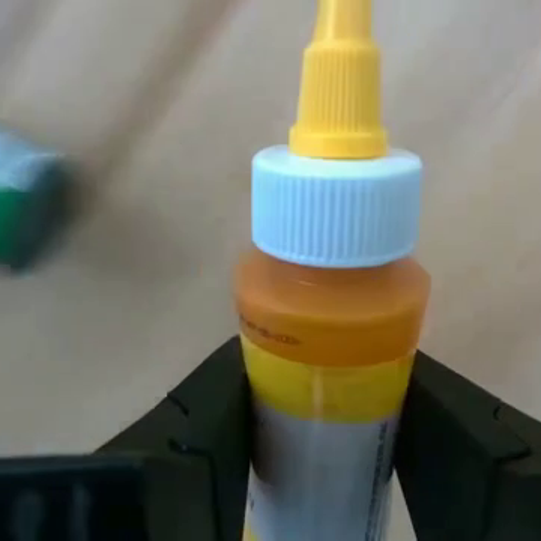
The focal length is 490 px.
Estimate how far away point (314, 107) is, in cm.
7.5
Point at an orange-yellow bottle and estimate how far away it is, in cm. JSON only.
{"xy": [329, 277], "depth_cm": 7.6}
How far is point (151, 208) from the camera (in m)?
0.151
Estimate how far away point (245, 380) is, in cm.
8.3
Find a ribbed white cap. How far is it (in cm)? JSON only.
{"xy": [332, 205], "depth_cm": 7.2}
